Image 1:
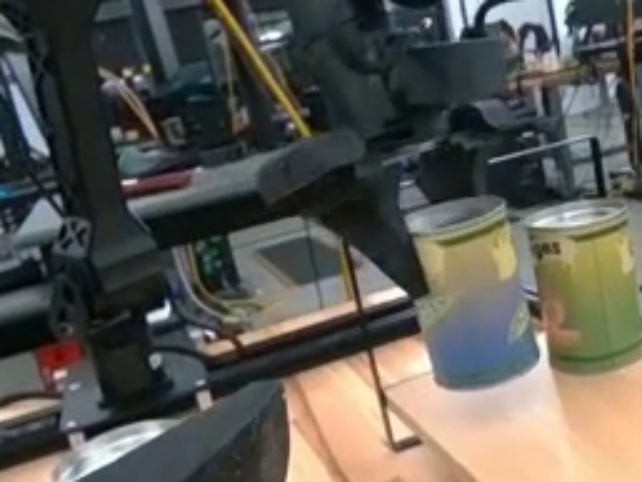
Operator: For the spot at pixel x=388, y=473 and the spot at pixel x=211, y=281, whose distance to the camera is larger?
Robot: spot at pixel x=211, y=281
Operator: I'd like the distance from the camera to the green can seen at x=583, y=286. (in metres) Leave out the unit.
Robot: 0.485
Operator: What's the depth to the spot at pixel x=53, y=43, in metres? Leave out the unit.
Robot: 0.654
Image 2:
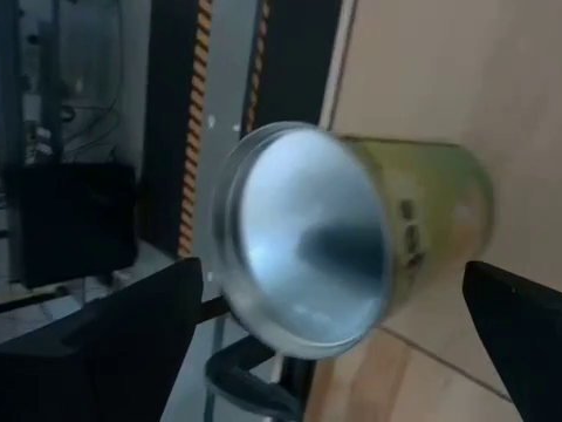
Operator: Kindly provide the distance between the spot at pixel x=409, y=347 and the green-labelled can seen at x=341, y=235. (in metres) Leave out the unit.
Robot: 0.141
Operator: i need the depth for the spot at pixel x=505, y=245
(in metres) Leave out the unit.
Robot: 0.153
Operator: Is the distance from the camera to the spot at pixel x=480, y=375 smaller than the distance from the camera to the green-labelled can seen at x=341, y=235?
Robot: No.
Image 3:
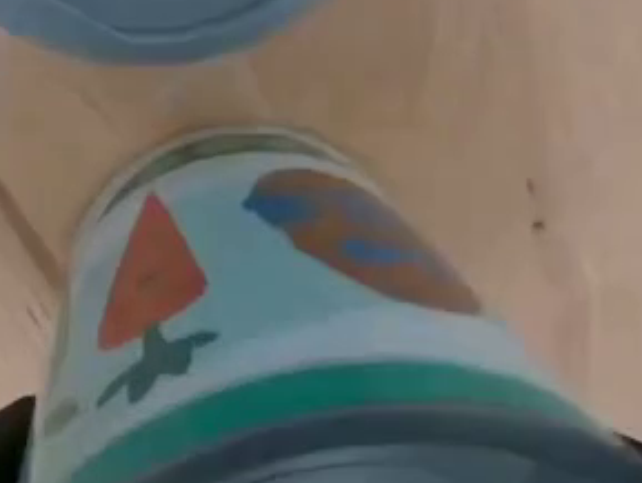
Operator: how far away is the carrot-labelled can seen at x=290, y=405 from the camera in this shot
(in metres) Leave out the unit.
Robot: 0.057
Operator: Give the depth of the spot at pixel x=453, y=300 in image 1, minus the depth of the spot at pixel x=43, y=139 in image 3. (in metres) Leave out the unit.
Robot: 0.333
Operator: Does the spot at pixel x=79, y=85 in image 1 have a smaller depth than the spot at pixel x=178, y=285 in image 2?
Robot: No.
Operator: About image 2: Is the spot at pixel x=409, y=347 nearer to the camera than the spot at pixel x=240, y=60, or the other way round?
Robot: spot at pixel x=409, y=347
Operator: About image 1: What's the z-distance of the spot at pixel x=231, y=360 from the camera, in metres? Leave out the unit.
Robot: 0.805
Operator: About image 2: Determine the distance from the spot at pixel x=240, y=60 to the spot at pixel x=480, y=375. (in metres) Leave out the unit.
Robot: 1.511
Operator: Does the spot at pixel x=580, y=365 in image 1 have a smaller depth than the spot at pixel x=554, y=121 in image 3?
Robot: No.
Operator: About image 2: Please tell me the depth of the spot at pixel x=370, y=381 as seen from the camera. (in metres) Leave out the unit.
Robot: 0.259
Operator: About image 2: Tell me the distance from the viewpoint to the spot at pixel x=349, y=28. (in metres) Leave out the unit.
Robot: 0.195
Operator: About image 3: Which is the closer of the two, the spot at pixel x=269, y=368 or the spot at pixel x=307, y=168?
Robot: spot at pixel x=269, y=368
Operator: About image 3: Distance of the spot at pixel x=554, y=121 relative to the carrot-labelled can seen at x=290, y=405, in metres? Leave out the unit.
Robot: 0.097
